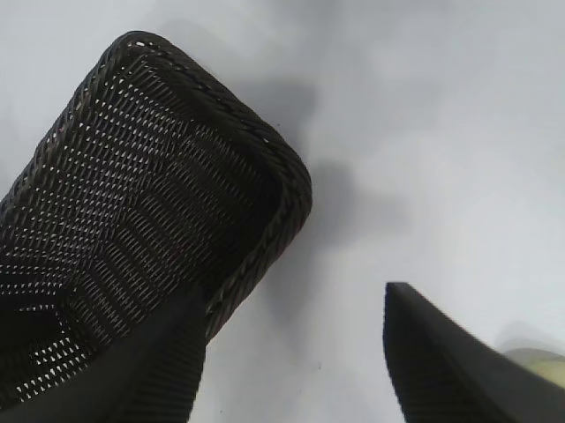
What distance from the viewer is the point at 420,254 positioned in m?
0.315

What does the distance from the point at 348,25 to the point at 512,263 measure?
0.220 meters

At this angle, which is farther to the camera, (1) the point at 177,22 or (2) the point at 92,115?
(1) the point at 177,22

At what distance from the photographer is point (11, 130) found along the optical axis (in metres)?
0.487

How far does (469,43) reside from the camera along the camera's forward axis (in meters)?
0.333

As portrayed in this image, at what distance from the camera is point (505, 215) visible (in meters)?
0.301

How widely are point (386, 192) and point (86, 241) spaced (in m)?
0.250

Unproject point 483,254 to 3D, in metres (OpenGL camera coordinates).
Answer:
(0.131, -0.035, -0.301)

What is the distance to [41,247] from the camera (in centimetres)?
35.8

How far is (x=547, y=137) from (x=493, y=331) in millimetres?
132

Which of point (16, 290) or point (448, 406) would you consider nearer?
point (448, 406)

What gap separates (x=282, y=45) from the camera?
0.387 metres

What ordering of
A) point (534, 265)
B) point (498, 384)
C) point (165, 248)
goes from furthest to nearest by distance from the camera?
point (165, 248) → point (534, 265) → point (498, 384)

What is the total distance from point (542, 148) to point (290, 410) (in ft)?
0.819

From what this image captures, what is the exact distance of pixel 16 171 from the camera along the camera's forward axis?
0.472 m

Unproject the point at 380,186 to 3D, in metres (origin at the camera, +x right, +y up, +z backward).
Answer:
(0.070, 0.011, -0.334)

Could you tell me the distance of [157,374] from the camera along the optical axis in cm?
9.4

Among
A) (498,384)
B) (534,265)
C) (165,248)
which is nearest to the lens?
(498,384)

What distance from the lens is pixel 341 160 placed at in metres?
0.349

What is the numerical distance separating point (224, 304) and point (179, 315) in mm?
152

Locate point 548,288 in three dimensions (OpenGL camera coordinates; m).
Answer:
(0.164, -0.055, -0.284)

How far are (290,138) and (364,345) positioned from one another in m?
0.168

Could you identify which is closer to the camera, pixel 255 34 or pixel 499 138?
pixel 499 138
